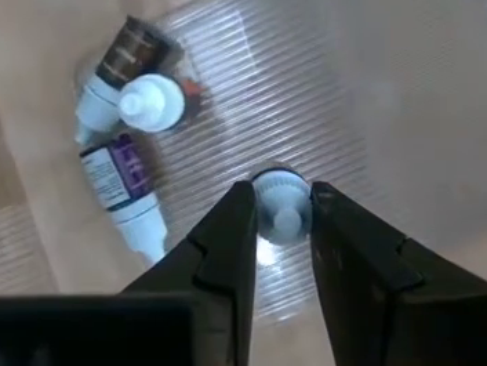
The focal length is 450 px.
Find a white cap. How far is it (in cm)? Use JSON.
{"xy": [151, 95], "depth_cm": 14.5}
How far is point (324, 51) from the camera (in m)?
0.17
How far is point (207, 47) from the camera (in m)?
0.17
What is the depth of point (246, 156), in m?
0.17
